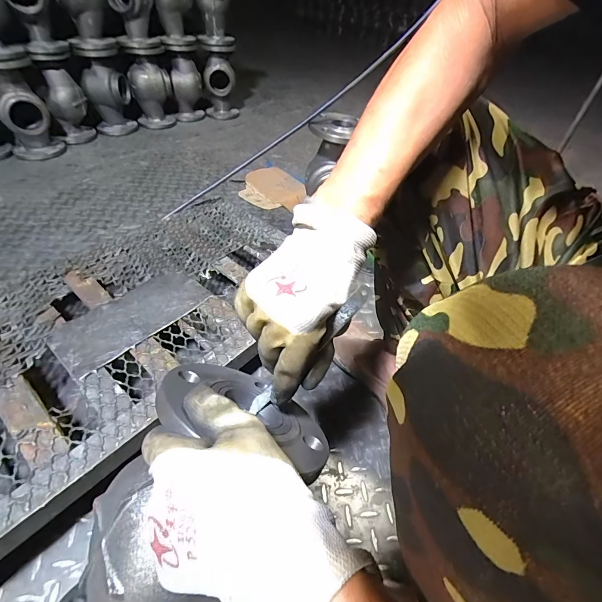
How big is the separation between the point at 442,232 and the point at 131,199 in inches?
37.68

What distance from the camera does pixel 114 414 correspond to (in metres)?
0.446

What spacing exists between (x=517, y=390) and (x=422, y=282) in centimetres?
37.3

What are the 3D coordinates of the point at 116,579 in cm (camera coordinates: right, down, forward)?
(-13.0, 19.6, 23.8)

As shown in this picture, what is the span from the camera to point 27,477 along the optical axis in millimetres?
384

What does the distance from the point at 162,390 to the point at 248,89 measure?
7.167 ft

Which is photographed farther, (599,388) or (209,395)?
(209,395)

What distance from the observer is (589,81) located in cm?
169.9

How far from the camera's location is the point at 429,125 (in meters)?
0.266

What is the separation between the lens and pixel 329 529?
17.5 centimetres

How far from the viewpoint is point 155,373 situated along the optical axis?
49.8 cm

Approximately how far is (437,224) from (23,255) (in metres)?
0.914

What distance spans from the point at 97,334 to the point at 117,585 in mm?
384

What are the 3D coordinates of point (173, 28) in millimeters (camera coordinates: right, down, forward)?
(-503, -1075, 1335)

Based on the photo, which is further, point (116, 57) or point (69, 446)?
point (116, 57)

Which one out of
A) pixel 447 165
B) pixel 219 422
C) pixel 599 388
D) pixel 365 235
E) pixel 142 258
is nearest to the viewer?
pixel 599 388

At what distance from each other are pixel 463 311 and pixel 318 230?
163 millimetres

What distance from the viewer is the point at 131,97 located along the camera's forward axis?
1.352m

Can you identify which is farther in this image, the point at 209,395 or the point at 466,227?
the point at 466,227

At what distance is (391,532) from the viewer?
458 millimetres

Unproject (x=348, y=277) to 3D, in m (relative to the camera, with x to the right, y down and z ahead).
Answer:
(0.035, -0.018, 0.251)

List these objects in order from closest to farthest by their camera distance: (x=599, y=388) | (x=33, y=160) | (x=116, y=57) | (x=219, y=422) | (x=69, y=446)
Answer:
(x=599, y=388), (x=219, y=422), (x=69, y=446), (x=33, y=160), (x=116, y=57)

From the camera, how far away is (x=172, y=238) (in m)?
0.734
